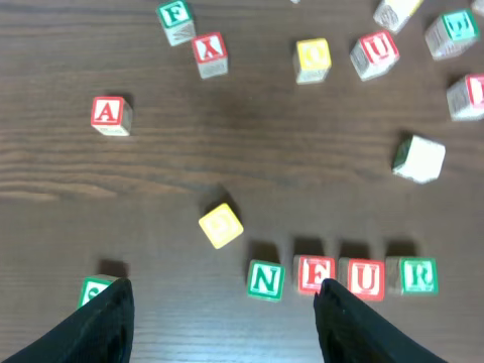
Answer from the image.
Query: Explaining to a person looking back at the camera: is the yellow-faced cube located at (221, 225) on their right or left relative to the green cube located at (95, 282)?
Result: Left
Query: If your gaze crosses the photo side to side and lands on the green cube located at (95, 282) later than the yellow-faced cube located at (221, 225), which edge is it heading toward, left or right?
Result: Left
